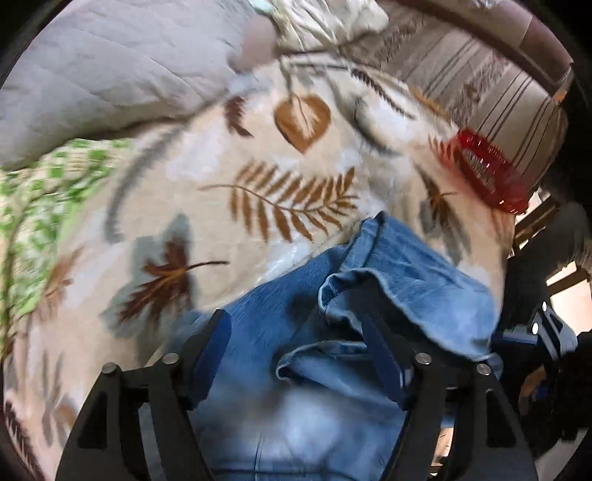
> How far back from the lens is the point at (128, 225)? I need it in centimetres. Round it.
~22 centimetres.
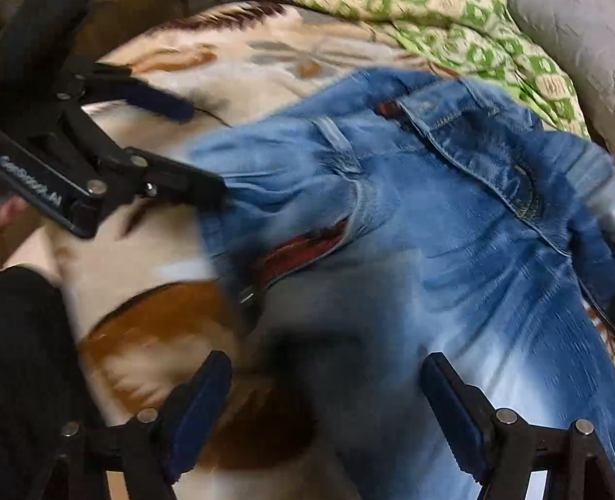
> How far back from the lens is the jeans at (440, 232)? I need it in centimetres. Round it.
~16 centimetres.
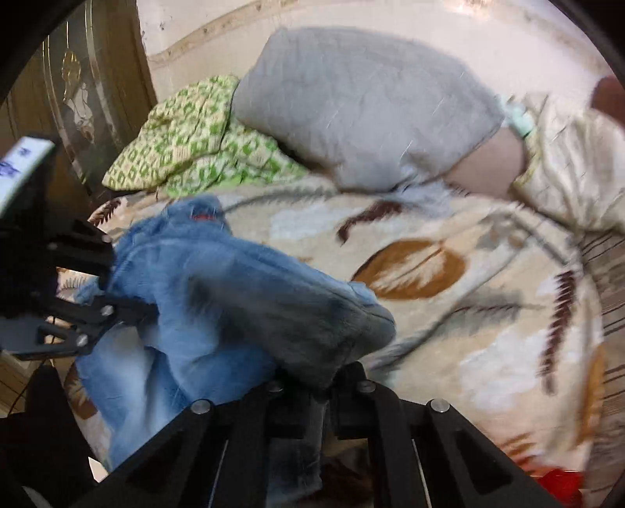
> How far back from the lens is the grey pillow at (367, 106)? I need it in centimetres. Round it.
~32 centimetres.
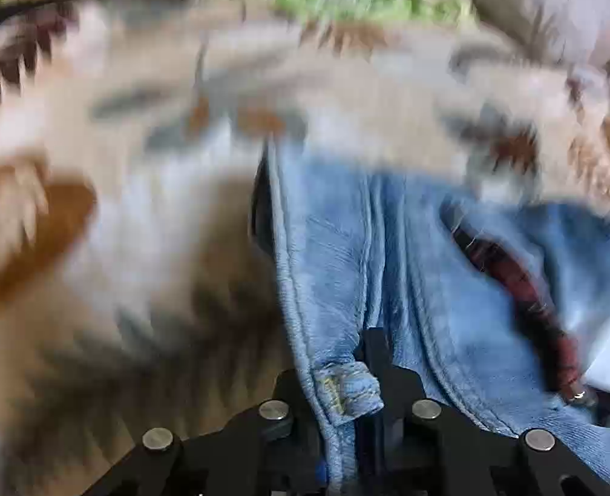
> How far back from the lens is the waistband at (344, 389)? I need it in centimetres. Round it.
~9 centimetres.
